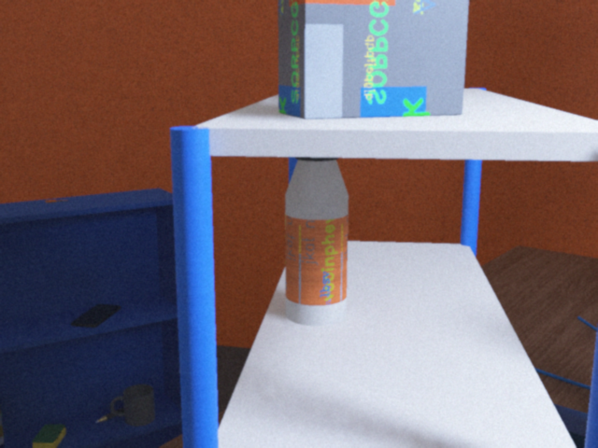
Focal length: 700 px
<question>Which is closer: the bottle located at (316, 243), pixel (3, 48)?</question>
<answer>The bottle located at (316, 243).</answer>
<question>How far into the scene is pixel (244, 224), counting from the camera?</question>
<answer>3072 mm.</answer>
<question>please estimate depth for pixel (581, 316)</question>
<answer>964 mm.</answer>
